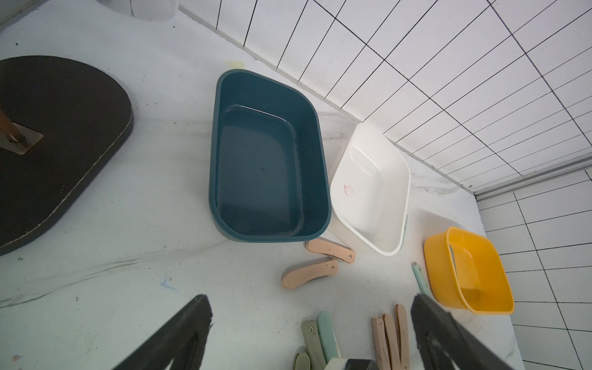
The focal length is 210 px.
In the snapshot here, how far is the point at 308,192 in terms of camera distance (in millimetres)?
347

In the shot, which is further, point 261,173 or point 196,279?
point 261,173

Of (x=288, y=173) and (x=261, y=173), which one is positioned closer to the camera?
(x=261, y=173)

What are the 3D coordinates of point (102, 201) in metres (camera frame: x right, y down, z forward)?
(-0.223, 0.016, 0.227)

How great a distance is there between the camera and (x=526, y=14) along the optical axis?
361 millimetres

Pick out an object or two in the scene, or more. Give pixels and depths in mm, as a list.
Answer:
- blue storage box (268, 83): 334 mm
- white box (400, 160): 472 mm

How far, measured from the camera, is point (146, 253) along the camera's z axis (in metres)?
0.230

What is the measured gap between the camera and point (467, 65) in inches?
17.36

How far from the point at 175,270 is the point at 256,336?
12.3 centimetres

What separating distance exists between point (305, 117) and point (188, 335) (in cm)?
34.3

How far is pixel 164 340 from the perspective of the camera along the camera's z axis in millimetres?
69

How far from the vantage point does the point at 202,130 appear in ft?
1.035

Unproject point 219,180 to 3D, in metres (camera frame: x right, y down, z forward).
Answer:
(-0.124, -0.007, 0.296)

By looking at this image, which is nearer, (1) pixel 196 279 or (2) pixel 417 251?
(1) pixel 196 279

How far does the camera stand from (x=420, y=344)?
0.087m

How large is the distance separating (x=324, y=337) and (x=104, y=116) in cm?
37.9

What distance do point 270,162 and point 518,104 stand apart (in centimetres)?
61.0

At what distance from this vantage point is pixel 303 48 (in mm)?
441
